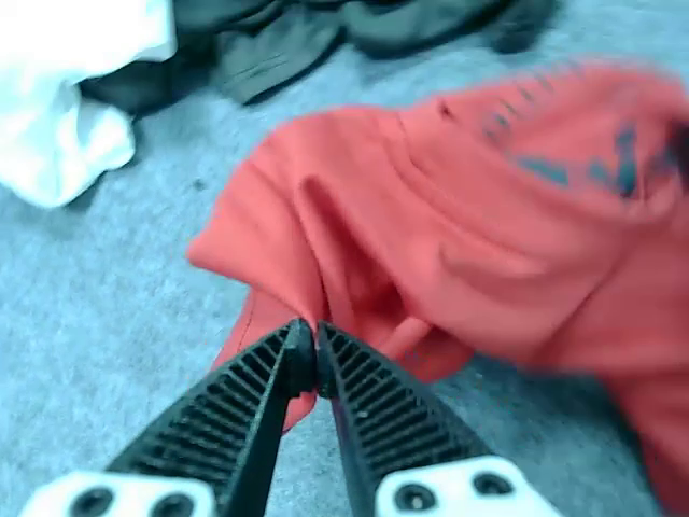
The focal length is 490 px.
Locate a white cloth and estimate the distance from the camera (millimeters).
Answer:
(66, 97), 309 millimeters

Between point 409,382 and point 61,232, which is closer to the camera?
point 409,382

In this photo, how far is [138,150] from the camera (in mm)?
324

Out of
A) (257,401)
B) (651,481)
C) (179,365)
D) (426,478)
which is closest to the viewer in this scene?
(426,478)

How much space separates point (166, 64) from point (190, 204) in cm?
9.3

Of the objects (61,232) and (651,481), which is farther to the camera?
(61,232)

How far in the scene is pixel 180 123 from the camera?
1.059 feet

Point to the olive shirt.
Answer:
(324, 32)

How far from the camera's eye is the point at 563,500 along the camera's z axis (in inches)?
8.91

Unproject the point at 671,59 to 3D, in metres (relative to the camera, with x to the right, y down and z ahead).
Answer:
(0.187, -0.106, 0.268)

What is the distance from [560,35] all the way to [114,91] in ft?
0.886

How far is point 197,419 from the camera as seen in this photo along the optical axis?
0.093 m

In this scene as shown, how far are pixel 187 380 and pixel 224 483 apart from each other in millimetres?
216

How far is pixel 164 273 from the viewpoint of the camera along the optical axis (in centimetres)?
30.1

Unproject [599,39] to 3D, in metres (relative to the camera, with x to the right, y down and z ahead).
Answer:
(0.152, -0.120, 0.278)

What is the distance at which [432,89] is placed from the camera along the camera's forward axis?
29.3cm

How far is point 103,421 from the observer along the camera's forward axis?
0.951ft

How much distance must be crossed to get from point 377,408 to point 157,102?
0.293 m

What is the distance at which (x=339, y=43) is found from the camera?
31.7 cm
